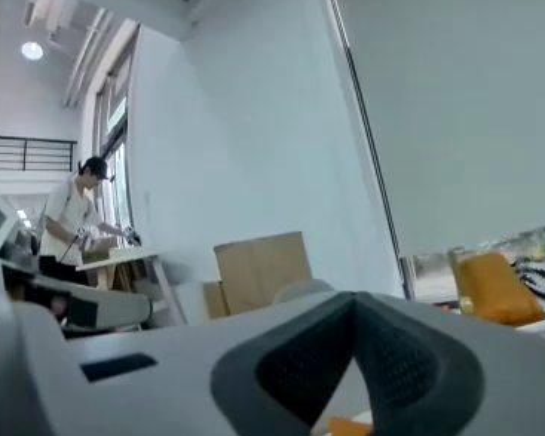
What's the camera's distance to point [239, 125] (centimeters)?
124.0cm

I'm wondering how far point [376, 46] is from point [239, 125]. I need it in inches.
33.5in

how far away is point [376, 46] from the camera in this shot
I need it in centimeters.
85.3cm

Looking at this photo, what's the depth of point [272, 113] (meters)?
1.088m

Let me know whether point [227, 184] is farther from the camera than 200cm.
no

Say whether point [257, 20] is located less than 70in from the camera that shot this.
yes

